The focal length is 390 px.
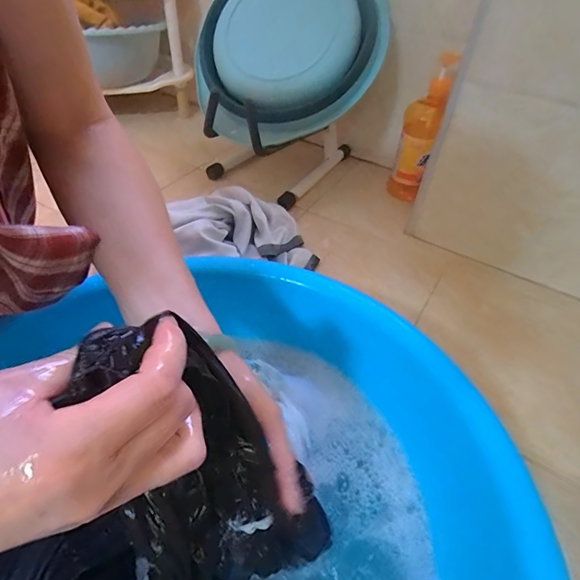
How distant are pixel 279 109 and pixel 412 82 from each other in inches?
10.79

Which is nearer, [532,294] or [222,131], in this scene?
[532,294]

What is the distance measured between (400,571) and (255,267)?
315 millimetres

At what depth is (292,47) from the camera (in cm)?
71.7

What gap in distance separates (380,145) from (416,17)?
245 millimetres

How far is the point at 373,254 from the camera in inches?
28.62

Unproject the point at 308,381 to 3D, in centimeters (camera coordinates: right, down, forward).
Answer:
(2.1, 10.4, 44.3)

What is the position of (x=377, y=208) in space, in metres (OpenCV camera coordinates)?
(0.192, -0.180, 0.856)

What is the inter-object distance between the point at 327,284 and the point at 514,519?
0.250 meters

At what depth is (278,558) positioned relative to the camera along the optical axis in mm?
250

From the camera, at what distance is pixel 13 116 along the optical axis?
0.835 feet

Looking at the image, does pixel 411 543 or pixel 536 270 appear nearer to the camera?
pixel 411 543

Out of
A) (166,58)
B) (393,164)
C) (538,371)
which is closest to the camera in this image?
(538,371)

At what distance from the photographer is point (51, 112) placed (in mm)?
269

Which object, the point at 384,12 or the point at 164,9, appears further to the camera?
the point at 164,9

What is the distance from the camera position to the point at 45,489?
0.456 feet

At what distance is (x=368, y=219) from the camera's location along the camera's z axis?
2.717 feet

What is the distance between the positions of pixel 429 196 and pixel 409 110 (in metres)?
0.176

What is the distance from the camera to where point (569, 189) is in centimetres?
56.3

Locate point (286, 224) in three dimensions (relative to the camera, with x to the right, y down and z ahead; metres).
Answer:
(-0.007, -0.121, 0.722)

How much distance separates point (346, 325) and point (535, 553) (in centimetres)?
23.1

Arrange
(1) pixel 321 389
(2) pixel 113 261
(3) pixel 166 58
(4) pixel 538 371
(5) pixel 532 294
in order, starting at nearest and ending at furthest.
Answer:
1. (2) pixel 113 261
2. (1) pixel 321 389
3. (4) pixel 538 371
4. (5) pixel 532 294
5. (3) pixel 166 58

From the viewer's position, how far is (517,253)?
0.692m
